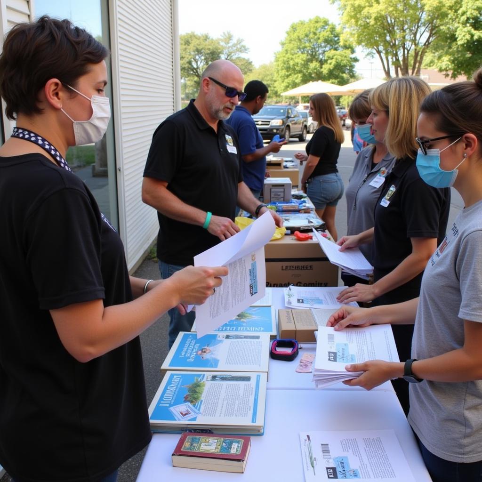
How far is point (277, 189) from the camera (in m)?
5.05
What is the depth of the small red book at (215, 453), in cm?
128.1
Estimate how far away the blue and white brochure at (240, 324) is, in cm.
215.0
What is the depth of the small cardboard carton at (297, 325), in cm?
200.2
